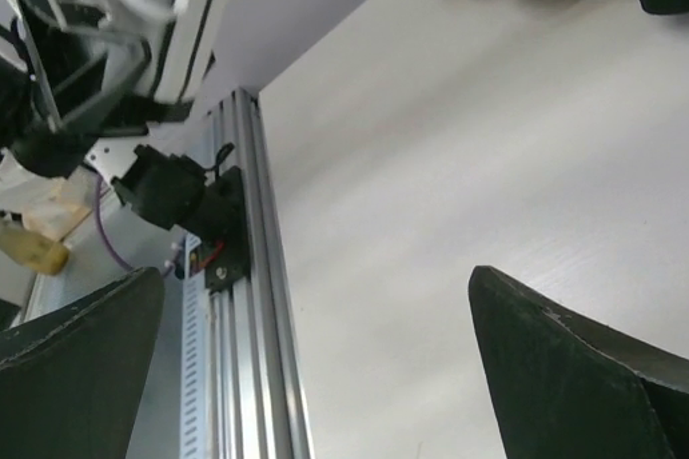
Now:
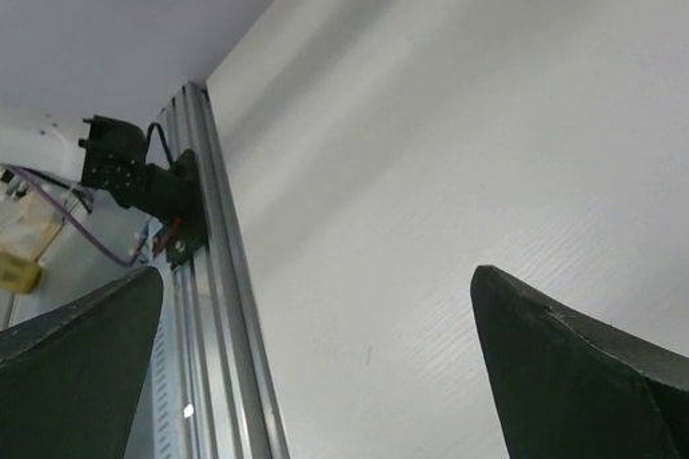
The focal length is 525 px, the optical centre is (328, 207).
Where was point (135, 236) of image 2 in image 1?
[172, 247]
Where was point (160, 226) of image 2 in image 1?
[199, 242]
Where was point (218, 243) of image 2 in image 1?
[260, 272]
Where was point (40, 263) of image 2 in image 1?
[67, 245]
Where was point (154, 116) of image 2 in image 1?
[199, 118]
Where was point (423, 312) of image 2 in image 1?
[483, 417]
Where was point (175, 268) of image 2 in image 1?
[213, 295]
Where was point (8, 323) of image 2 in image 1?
[29, 298]
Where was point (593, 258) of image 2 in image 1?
hidden
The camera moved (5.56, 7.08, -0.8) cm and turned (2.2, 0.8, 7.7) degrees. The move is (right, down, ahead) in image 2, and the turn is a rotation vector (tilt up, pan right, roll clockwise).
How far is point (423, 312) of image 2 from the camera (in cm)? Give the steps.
In image 1: (483, 417)
Lens distortion: small
With the camera's turn undone = (483, 417) rotated by (-2.2, -0.8, -7.7) degrees = (506, 417)
Shift in y = 417 - 312 = 105 px
Pixels from centre = 417 - 207 = 210 px
Depth = (focal length * move down - pixels from centre * move ahead) / shift = (525 * 7.08 - 210 * (-0.8)) / 105 = (3717 - (-168)) / 105 = 3885 / 105 = 37.0 cm
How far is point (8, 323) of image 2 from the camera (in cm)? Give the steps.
In image 1: (29, 298)
Lens distortion: small
With the camera's turn undone = (29, 298) rotated by (-2.2, -0.8, -7.7) degrees = (33, 360)
Shift in y = 360 - 323 = 37 px
Pixels from centre = 360 - 207 = 153 px
Depth = (focal length * move down - pixels from centre * move ahead) / shift = (525 * 7.08 - 153 * (-0.8)) / 37 = (3717 - (-122.4)) / 37 = 3839.4 / 37 = 103.8 cm
